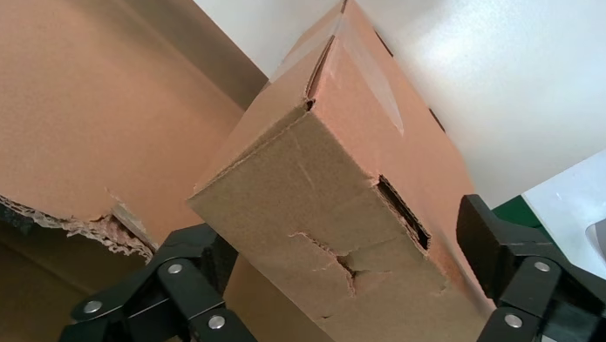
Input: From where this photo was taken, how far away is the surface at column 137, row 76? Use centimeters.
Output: 30.4cm.
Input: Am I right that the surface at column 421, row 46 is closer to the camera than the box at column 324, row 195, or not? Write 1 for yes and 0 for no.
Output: 0
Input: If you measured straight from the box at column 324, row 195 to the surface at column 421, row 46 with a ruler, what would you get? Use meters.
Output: 0.245m.
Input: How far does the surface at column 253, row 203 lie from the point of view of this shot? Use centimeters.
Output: 11.9cm.
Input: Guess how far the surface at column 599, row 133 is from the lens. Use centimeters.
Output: 31.9cm.
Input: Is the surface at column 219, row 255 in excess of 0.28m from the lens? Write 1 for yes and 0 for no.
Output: 0
